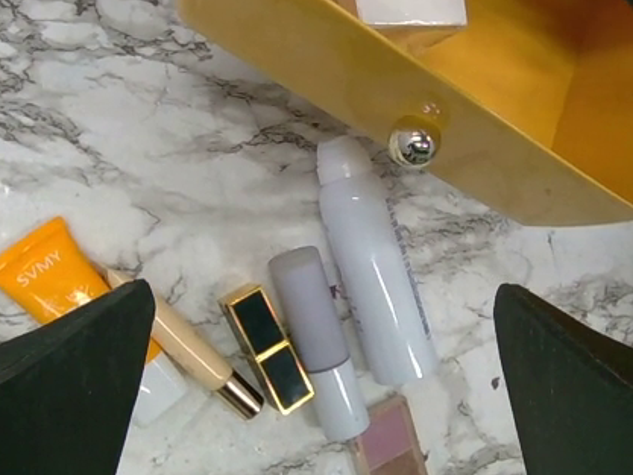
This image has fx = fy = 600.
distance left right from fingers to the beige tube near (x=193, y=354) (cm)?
Should be 7.9 cm left.
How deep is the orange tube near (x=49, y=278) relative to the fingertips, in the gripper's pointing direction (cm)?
Estimated 9.0 cm.
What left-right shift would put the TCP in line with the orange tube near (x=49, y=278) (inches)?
Estimate: 5.8 in left.
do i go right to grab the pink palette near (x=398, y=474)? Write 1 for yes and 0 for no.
1
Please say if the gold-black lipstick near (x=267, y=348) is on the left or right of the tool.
I'd say left.
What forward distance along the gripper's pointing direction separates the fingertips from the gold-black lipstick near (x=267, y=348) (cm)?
About 8.3 cm along the axis.
